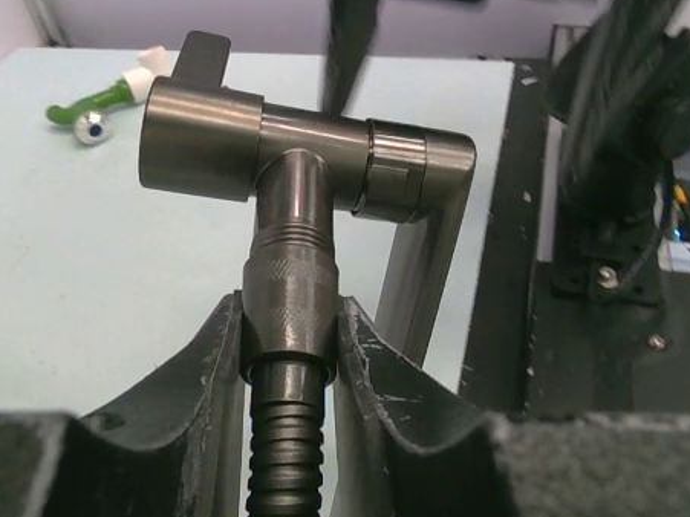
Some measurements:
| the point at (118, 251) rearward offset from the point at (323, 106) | 31.2 cm |
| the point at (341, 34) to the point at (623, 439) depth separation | 15.5 cm |
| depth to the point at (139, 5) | 82.2 cm |
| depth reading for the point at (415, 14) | 73.0 cm |
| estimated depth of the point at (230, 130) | 15.2 cm |
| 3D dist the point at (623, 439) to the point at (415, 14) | 76.4 cm |
